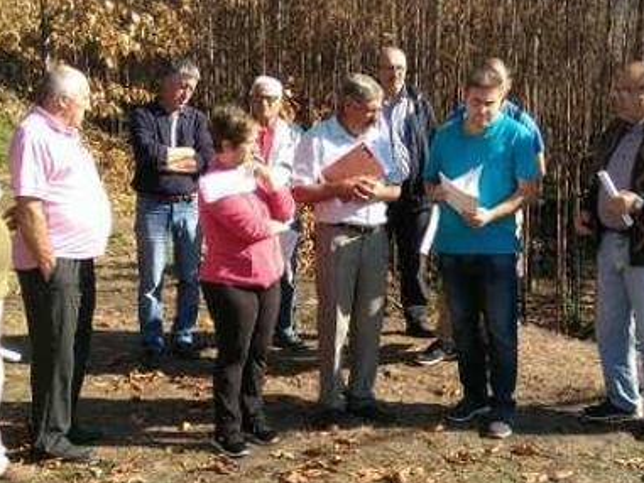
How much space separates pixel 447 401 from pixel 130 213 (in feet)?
25.3

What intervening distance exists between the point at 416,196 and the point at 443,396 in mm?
1446

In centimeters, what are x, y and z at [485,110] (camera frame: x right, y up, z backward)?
(83, 67, -535)

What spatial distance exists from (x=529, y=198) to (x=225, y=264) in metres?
1.62

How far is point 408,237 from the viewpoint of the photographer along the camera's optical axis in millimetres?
7124

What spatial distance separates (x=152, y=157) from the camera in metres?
6.44

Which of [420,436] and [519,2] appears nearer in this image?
[420,436]

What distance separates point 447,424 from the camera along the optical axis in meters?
5.71

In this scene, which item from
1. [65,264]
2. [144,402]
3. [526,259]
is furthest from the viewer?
[526,259]

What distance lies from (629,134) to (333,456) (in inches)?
86.6

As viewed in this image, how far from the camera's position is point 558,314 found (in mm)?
10803

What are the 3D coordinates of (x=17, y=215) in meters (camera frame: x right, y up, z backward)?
(-1.32, 0.11, -4.62)

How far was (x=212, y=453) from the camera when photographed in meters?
5.31

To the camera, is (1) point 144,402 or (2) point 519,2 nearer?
(1) point 144,402

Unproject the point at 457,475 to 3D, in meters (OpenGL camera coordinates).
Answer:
(0.65, -1.12, -5.05)

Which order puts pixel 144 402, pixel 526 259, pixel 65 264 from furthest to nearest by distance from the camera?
pixel 526 259 > pixel 144 402 > pixel 65 264

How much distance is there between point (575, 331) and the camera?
34.6 ft

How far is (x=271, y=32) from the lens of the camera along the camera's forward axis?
650 inches

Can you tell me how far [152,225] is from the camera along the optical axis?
21.7ft

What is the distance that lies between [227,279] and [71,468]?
1.19 metres

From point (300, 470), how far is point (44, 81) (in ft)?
7.05

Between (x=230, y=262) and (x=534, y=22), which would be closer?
(x=230, y=262)

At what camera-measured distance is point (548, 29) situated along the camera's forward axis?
1151 centimetres
